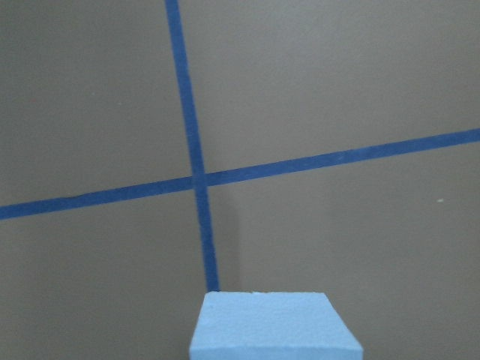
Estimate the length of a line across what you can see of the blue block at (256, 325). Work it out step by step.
Physical size ≈ 5.6 cm
Edges: (196, 325), (345, 325)
Size in the image = 345 − 196 = 149 px
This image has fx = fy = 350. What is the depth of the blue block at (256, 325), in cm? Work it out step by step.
Distance = focal length × physical size ÷ size in the image = 350 × 5.6 ÷ 149 = 13.2 cm
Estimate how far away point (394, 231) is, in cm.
26.4
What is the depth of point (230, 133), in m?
0.26
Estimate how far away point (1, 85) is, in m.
0.26
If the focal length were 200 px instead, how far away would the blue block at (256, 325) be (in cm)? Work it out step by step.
Distance = focal length × physical size ÷ size in the image = 200 × 5.6 ÷ 149 = 7.5 cm
